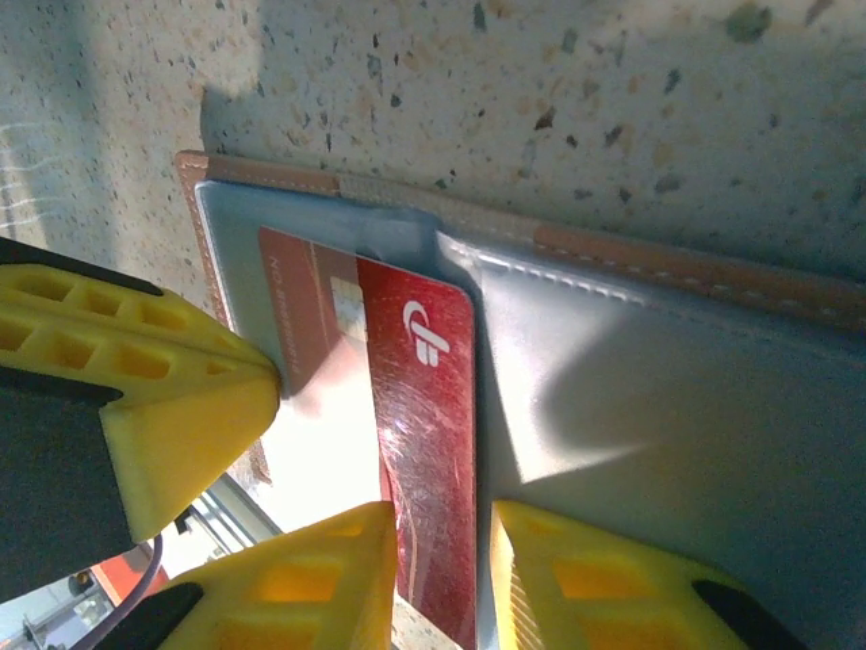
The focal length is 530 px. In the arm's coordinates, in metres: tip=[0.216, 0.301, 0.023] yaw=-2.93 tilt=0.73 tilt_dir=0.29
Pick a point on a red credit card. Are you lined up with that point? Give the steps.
Red credit card: pixel (433, 406)
Spot straight below the gripper: (459, 512)
Gap right in the picture: about -0.006 m
Gap up in the picture: about 0.021 m
Picture right, in the arm's axes = (cos(yaw), sin(yaw)) = (cos(-2.93), sin(-2.93)) = (-0.978, -0.210)
Picture up, in the arm's axes = (-sin(yaw), cos(yaw)) = (0.210, -0.978)
Move = gap right * picture right + gap up * picture up = -0.006 * (-0.978, -0.210) + 0.021 * (0.210, -0.978) = (0.010, -0.019) m
Goal = tip + move = (0.216, 0.301) + (0.010, -0.019) = (0.226, 0.282) m
Length of the move = sqrt(0.010^2 + (-0.019)^2) = 0.021 m
Lined up (within 0.02 m)? 0.021 >= 0.02, so no
